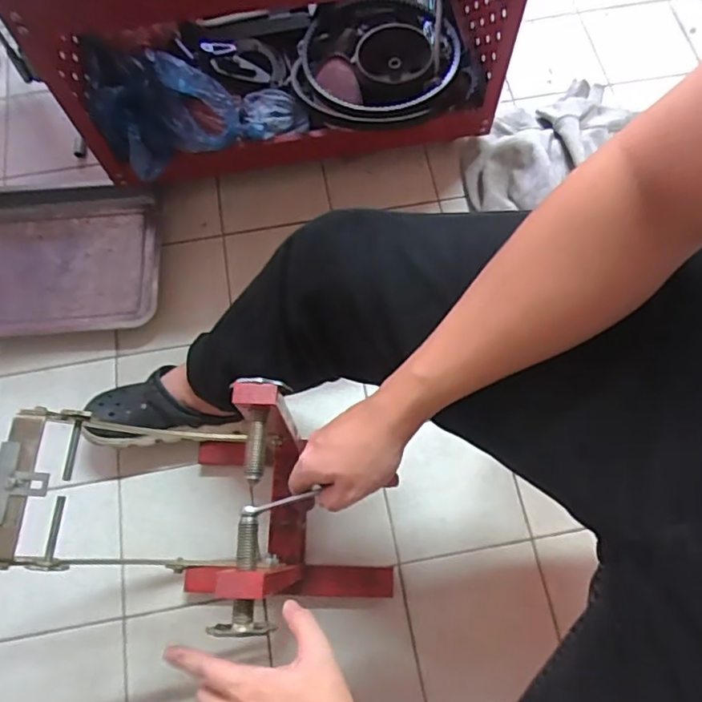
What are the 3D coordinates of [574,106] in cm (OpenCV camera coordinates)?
(41.2, -45.1, 102.4)

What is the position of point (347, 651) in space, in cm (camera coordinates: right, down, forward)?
(-0.5, 41.4, 76.5)

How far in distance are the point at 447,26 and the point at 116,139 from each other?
1.831 ft

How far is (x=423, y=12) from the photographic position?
949 millimetres

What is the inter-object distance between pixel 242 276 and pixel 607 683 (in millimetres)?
783

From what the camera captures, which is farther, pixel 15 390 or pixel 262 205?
pixel 262 205

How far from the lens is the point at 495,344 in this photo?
0.365 meters

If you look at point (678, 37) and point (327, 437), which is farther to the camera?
point (678, 37)

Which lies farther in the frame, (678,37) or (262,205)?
(678,37)

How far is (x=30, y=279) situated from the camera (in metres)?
0.922

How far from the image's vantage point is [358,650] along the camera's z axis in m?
0.765

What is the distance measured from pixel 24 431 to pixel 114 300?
46.1 centimetres

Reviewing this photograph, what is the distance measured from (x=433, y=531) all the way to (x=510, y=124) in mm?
741

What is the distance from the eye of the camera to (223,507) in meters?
0.827

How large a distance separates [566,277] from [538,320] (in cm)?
3.1

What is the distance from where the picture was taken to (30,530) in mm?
775

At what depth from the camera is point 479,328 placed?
1.221 ft

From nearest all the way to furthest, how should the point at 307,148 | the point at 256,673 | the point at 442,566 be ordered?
1. the point at 256,673
2. the point at 442,566
3. the point at 307,148

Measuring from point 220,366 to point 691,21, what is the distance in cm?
117.2

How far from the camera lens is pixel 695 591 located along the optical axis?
0.324m

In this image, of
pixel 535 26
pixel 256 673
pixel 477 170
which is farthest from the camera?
pixel 535 26

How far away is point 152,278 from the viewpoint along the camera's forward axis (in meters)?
0.913

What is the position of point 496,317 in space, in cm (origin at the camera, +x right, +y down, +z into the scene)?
(9.5, -2.2, 36.2)
